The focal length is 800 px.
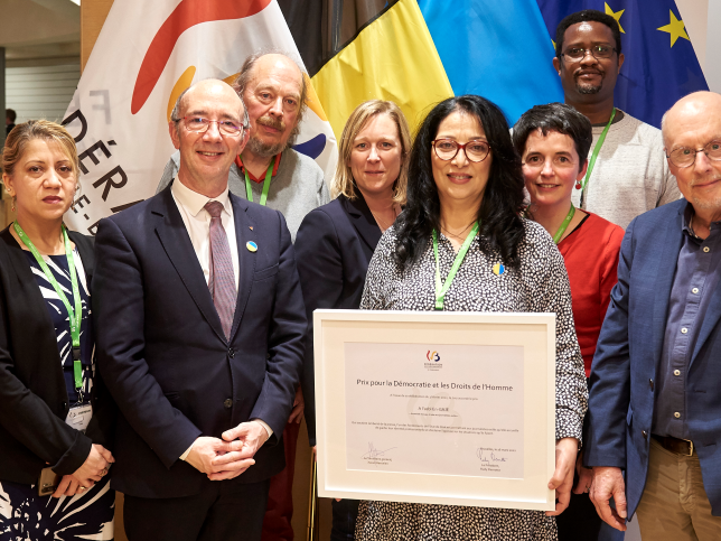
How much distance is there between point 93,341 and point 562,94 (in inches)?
70.5

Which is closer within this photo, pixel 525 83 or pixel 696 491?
pixel 696 491

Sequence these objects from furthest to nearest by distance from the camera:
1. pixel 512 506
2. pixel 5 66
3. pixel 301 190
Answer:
pixel 5 66 > pixel 301 190 > pixel 512 506

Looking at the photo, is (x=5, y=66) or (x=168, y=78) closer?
(x=168, y=78)

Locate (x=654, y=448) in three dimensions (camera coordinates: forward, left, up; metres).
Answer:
(1.91, -0.69, -0.42)

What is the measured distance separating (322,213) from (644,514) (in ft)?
3.63

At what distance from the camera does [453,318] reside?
167cm

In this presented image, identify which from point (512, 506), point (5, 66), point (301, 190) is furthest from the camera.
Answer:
point (5, 66)

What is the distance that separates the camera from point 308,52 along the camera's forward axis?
9.37ft

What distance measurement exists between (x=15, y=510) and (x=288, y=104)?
53.1 inches

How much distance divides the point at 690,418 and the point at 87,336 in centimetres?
140

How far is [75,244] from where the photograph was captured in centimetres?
198

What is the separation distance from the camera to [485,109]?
1.85m

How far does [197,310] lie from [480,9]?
162 centimetres

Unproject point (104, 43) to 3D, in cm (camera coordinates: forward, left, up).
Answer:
(270, 88, 78)

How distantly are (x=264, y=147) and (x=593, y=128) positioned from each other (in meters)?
1.09

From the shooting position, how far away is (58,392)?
1.84 meters

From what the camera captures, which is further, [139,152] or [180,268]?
[139,152]

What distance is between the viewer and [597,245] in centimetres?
214

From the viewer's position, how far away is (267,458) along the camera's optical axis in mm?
1924

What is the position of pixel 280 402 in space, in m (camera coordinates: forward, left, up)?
(1.91, 0.19, -0.32)

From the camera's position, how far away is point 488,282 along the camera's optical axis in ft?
5.82

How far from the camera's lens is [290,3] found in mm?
2829
